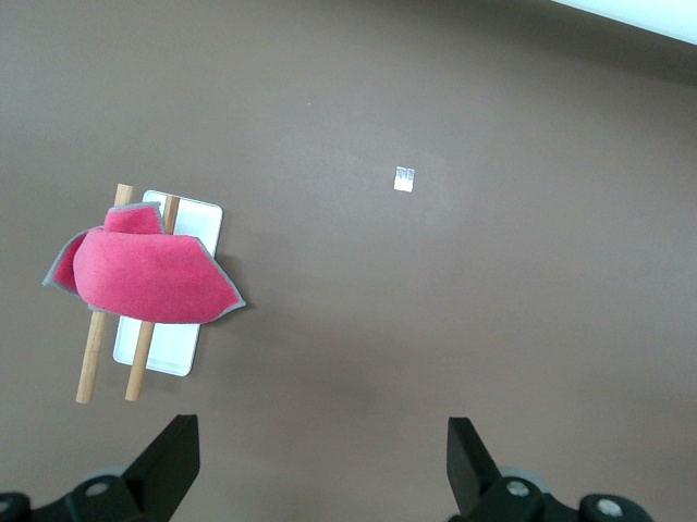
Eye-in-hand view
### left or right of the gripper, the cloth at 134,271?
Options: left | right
left

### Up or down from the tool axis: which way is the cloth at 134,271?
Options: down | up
up

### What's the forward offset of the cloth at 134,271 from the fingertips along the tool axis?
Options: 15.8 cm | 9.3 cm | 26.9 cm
26.9 cm

